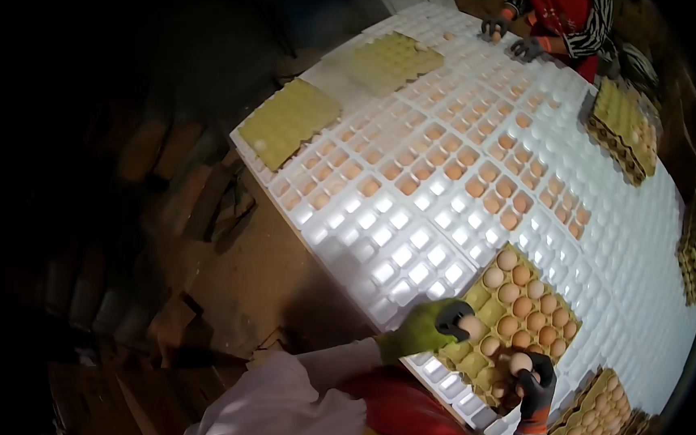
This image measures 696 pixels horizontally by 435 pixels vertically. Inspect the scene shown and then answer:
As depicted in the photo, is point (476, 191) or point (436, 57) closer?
point (476, 191)

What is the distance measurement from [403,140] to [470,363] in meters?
0.57

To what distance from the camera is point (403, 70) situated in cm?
69.4

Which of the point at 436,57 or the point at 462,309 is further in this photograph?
the point at 436,57

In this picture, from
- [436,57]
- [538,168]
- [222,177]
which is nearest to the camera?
[538,168]

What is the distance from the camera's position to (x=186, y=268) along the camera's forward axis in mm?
1775

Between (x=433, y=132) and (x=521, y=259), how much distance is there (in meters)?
0.42

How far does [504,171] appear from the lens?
1.736 ft

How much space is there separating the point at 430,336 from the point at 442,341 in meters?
0.03

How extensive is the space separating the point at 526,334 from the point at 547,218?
0.28 meters

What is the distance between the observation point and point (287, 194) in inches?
26.80

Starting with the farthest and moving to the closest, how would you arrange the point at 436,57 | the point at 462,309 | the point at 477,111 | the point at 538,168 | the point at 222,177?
the point at 222,177 > the point at 436,57 > the point at 477,111 > the point at 538,168 > the point at 462,309

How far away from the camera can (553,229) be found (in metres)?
0.47

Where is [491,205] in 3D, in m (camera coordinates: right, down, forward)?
(0.343, -0.029, 0.522)

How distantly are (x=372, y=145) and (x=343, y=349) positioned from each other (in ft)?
1.70

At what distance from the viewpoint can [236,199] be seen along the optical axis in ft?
5.07

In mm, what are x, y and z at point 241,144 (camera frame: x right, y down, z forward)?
(-381, -261, 809)

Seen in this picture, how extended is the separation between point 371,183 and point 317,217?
0.16 m

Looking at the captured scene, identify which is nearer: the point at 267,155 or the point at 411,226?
the point at 411,226

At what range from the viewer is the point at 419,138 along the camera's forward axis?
63.6 centimetres

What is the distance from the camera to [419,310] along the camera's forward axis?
36.4cm

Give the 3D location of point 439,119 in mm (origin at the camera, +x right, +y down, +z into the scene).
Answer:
(258, -274, 628)

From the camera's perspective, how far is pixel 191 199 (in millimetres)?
1162
